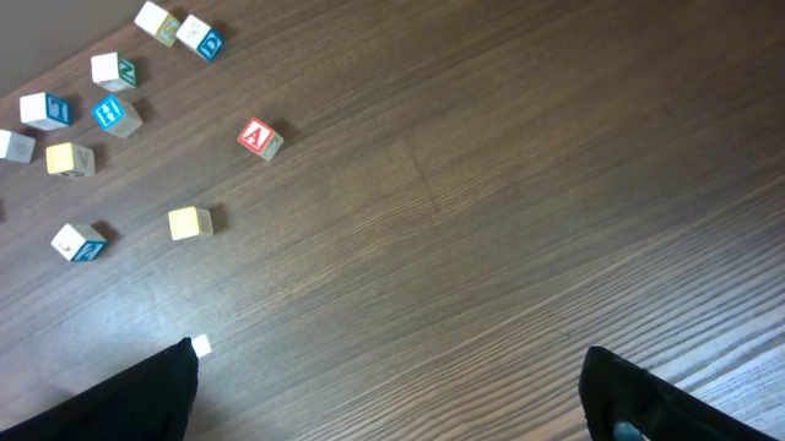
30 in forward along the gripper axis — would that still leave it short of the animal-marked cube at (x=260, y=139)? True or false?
false
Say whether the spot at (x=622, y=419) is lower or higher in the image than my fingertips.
lower
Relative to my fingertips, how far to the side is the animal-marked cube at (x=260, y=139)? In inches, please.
left: 5 in
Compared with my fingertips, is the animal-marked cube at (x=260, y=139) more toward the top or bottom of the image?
top
